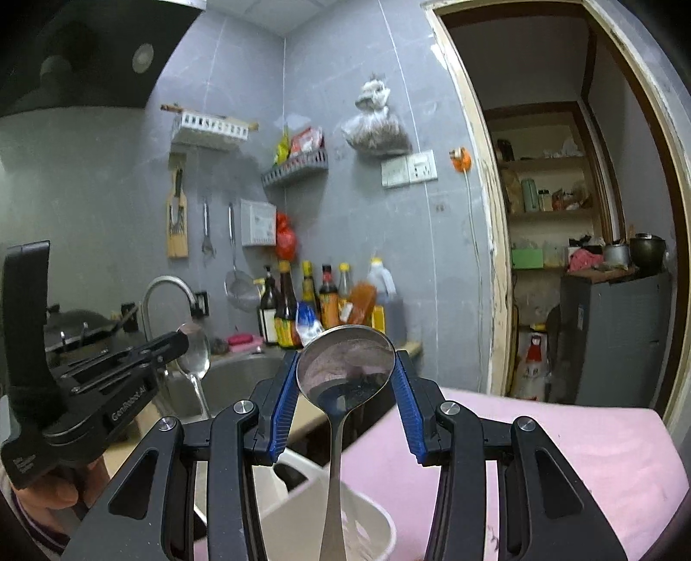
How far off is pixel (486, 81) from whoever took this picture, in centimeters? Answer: About 132.0 cm from the camera.
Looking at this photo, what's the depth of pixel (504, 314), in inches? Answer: About 23.7 in.
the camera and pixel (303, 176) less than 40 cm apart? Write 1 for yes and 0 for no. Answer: 0
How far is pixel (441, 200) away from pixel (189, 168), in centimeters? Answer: Somewhere around 78.5 cm.
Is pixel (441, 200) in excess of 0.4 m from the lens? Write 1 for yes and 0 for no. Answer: 1
